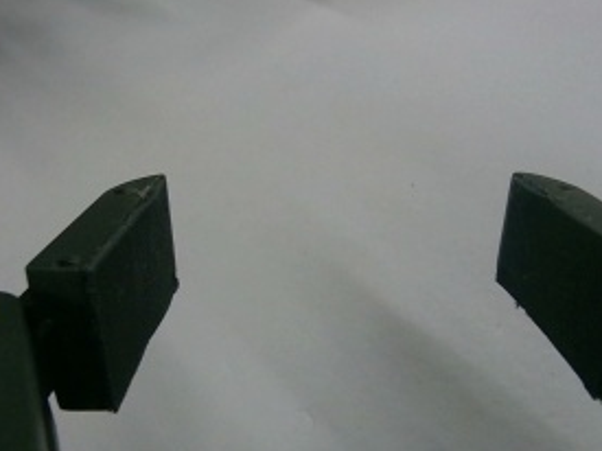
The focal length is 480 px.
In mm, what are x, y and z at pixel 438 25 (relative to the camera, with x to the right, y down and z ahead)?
(67, -97, 228)

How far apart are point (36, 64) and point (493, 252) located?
0.268 metres

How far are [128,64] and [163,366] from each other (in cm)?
17.6

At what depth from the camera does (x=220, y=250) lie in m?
0.175

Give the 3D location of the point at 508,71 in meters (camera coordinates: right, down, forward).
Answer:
(0.089, -0.066, 0.201)

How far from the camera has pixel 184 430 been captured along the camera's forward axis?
0.140m

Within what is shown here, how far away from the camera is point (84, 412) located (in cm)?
14.9

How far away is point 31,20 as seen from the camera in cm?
30.6

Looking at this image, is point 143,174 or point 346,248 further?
point 143,174

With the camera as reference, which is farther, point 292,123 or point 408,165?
point 292,123

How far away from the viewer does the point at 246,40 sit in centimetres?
25.0

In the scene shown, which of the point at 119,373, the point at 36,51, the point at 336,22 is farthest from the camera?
the point at 36,51

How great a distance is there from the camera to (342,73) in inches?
8.67

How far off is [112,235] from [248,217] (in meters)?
0.104

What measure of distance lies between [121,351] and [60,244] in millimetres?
20

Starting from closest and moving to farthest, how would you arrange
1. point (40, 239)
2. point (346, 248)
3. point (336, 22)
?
point (346, 248) → point (40, 239) → point (336, 22)

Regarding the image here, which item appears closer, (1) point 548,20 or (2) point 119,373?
(2) point 119,373

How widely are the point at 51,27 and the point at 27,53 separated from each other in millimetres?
26

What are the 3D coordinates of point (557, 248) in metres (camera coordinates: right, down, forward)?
(0.046, 0.004, 0.085)

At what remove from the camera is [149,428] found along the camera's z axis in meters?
0.142

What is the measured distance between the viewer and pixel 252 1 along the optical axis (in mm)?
272

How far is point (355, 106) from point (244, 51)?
7.6 cm

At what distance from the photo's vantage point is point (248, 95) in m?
0.223
